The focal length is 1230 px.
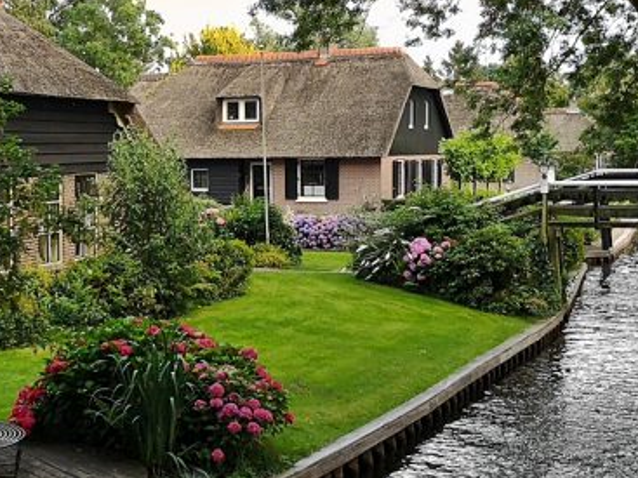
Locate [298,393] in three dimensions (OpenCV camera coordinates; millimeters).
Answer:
(-317, 2274, 18118)

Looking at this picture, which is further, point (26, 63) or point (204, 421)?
point (26, 63)

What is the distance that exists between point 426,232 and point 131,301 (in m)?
9.22

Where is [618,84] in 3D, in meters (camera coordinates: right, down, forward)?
(7.88, -4.10, 33.27)

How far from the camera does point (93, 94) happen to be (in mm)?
26762

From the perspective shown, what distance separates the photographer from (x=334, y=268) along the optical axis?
32.8 metres

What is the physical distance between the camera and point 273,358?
67.1 feet

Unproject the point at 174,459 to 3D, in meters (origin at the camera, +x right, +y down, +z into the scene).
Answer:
(-1.59, 2.43, 13.46)

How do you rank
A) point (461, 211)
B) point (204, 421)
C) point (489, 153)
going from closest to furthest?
point (204, 421) < point (461, 211) < point (489, 153)

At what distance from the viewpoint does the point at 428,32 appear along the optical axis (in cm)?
2806

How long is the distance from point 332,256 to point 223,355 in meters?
22.3

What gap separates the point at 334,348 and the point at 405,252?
7.80m

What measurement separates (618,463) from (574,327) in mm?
11941

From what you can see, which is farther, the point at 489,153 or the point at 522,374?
the point at 489,153

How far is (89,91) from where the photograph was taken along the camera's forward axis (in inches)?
1055

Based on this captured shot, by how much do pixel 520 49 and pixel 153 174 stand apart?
10.9m

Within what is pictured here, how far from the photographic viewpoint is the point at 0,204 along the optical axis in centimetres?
1203

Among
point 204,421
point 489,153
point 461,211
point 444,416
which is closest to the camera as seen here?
point 204,421

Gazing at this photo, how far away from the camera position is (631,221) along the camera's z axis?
29418mm

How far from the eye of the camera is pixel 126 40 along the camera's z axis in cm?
5121

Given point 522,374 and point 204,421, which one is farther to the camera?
point 522,374

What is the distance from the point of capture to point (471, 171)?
4617cm

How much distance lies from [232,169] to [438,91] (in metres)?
10.0
